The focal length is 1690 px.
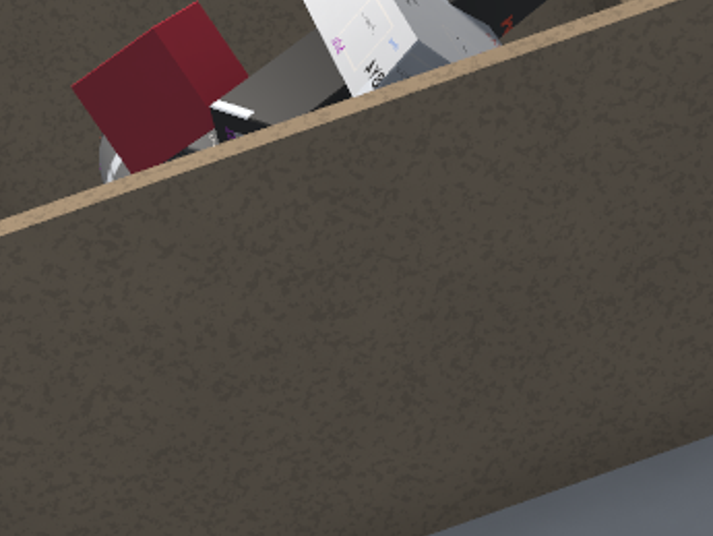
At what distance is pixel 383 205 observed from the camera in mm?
667

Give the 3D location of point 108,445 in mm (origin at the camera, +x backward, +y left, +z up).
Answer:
(-697, 103, -74)

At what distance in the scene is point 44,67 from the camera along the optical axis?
913 mm

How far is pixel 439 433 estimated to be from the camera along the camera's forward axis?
73.7 cm

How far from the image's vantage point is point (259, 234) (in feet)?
2.166

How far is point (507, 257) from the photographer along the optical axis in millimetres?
696

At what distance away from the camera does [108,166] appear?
854 millimetres

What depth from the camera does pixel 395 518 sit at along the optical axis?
0.757 m

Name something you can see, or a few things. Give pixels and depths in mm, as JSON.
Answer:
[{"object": "block", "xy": [162, 90], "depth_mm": 752}]

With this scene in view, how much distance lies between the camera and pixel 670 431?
769 millimetres
